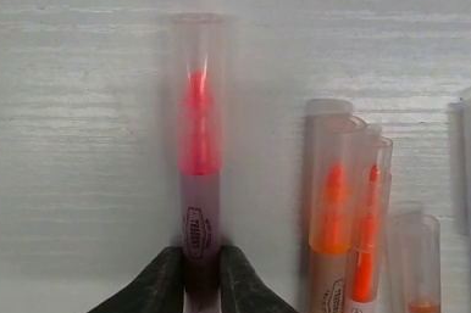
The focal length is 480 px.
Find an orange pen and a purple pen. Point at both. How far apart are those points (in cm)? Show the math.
Orange pen: pixel (339, 133), depth ≈ 12.7 cm
Purple pen: pixel (198, 33), depth ≈ 11.5 cm
Offset in the image plane ≈ 4.3 cm
Depth offset = 12.7 - 11.5 = 1.2 cm
Distance = √(offset in the image plane² + depth offset²) = √(4.3² + 1.2²) = 4.5 cm
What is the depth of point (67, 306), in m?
0.160
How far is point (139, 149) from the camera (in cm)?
13.1
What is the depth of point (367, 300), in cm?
14.9
